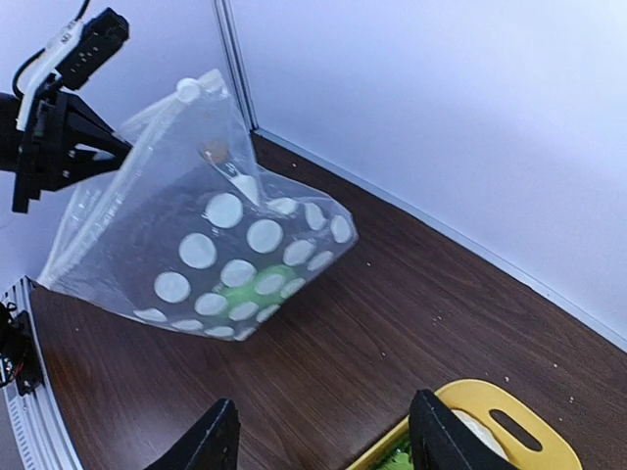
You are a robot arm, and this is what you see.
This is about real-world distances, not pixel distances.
Tell me the distance between pixel x=571, y=25 and pixel x=448, y=104.

0.221 meters

depth from camera for pixel x=531, y=260

0.473 meters

Has pixel x=179, y=206 got more than 0.18 meters of space between it and the camera?

yes

Which one's further back, pixel x=571, y=25 or pixel x=368, y=304?

pixel x=368, y=304

how far between pixel x=179, y=206 and pixel x=308, y=133

0.554 meters

How far does pixel x=70, y=26 lie from the point of view of this shot?

0.133 meters

Report the depth value at pixel x=448, y=104.

0.442 meters

Find the depth of pixel x=308, y=133.

0.737 meters

